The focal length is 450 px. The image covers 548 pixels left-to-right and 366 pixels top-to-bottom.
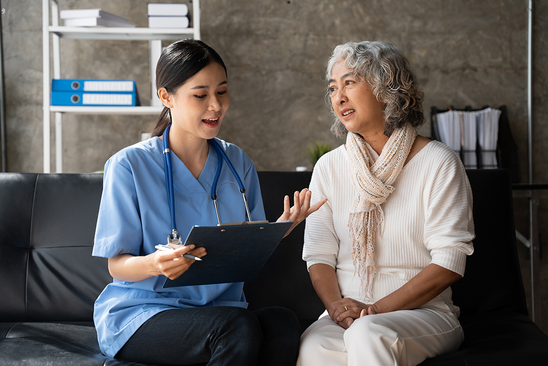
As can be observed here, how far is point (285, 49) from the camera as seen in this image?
323 cm

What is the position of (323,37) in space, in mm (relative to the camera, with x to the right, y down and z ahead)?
(357, -1056, 3236)

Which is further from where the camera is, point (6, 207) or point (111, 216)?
point (6, 207)

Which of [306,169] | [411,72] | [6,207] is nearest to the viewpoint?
[411,72]

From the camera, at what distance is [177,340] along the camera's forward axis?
1.23 metres

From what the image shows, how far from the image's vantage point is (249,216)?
1491 millimetres

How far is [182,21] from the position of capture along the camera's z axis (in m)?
2.76

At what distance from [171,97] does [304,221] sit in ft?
2.75

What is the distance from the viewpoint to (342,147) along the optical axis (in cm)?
173

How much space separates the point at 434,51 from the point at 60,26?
2608 mm

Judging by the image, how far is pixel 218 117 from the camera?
1472 millimetres

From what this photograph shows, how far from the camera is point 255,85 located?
323 centimetres

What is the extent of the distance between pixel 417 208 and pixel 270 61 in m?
2.04

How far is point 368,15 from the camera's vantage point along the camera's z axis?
323 centimetres

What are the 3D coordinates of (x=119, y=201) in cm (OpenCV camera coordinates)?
(-47, 6, 135)

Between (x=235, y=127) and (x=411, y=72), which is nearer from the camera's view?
(x=411, y=72)

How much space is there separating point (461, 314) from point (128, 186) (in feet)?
4.61

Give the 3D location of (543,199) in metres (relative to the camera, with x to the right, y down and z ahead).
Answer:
(1.98, 0.12, 3.26)

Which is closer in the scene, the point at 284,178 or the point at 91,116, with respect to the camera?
the point at 284,178

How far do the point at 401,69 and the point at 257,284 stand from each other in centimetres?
104

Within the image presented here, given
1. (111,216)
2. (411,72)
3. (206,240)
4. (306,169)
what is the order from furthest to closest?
(306,169) → (411,72) → (111,216) → (206,240)

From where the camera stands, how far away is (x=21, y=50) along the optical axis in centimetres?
307

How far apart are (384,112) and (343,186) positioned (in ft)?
1.01
